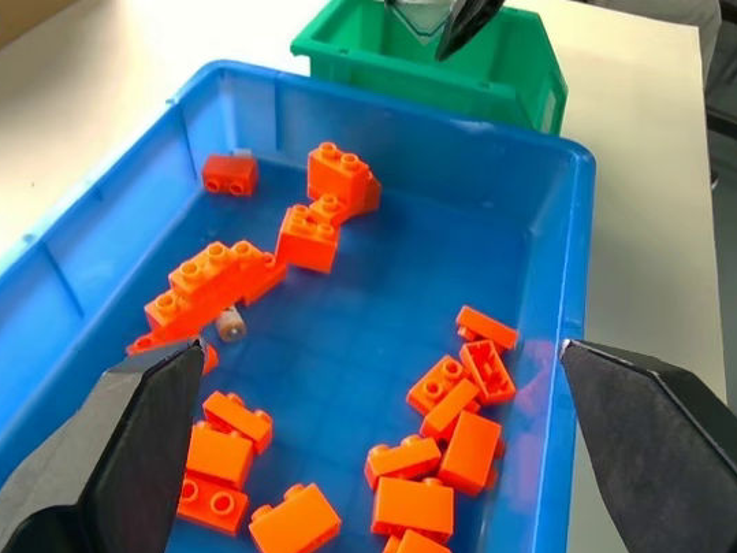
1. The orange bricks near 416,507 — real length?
30 millimeters.
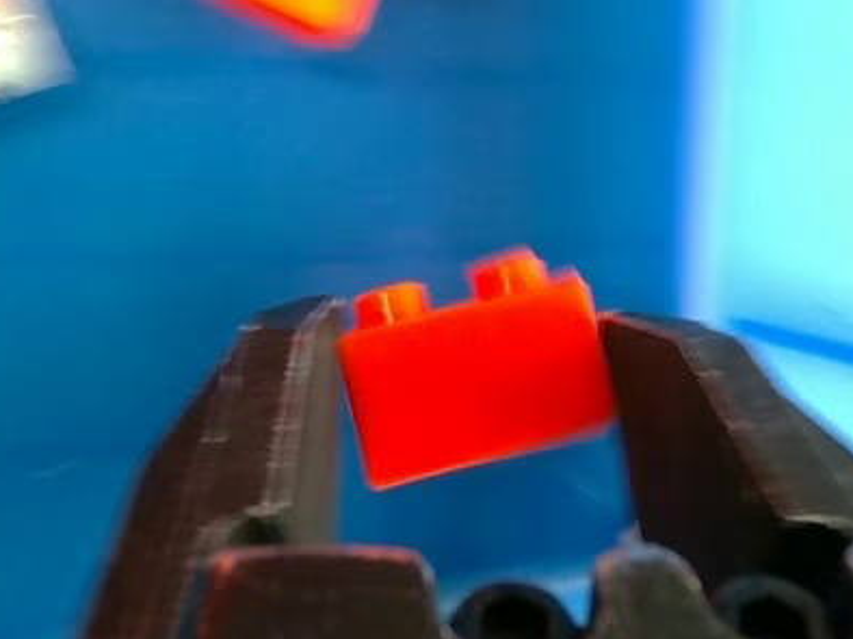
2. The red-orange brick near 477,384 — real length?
33 millimeters.
